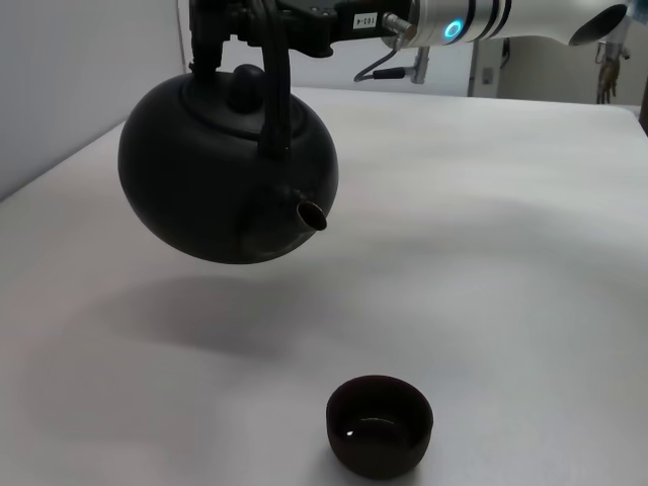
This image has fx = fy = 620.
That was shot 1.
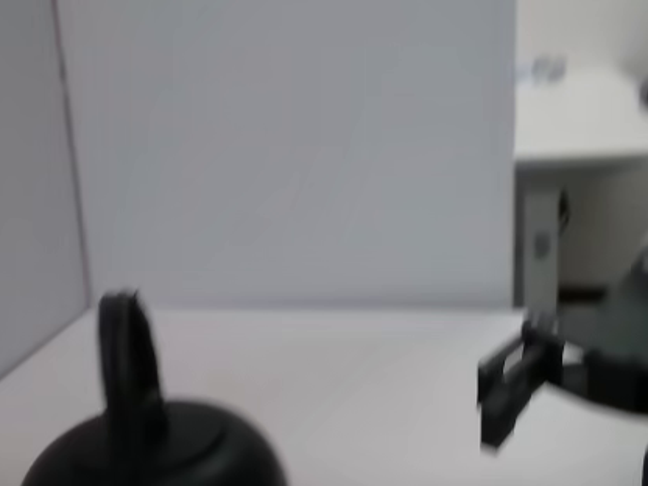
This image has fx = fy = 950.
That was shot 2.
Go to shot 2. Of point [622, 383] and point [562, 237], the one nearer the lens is point [622, 383].
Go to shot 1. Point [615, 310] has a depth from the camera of 0.416m.
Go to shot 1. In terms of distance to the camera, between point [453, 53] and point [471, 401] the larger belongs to point [453, 53].
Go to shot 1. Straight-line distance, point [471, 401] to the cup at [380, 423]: 0.057m.
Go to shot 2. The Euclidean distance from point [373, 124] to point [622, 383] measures 0.452m.
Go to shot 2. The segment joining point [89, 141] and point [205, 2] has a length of 0.171m.
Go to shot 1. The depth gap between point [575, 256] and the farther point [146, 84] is 0.321m.
